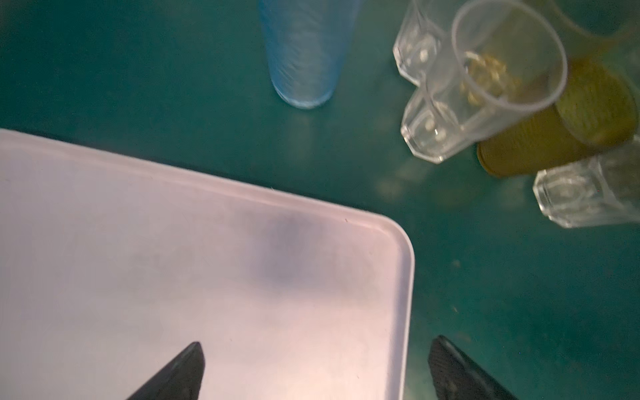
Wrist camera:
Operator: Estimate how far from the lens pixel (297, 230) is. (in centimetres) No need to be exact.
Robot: I'd estimate 20 centimetres.
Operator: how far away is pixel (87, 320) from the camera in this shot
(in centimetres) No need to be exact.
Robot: Close to 17 centimetres.
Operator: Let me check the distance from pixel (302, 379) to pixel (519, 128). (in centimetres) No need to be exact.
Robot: Somewhere around 26 centimetres.
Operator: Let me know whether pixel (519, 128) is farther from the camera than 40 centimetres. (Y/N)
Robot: N
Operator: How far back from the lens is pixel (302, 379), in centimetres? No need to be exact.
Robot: Close to 18 centimetres.
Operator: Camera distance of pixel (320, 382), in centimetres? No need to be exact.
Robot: I'd say 18 centimetres.
